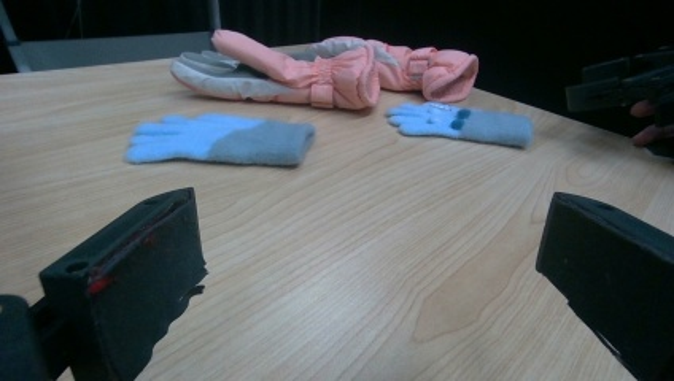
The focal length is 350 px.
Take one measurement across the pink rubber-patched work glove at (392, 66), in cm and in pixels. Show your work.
Real size ≈ 5.2 cm
Edges: (389, 88), (395, 46)
Apparent size = √((395 - 389)² + (88 - 46)²) = 42 px
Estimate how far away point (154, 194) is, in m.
0.213
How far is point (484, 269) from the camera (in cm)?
18.4
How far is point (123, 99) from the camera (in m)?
0.335
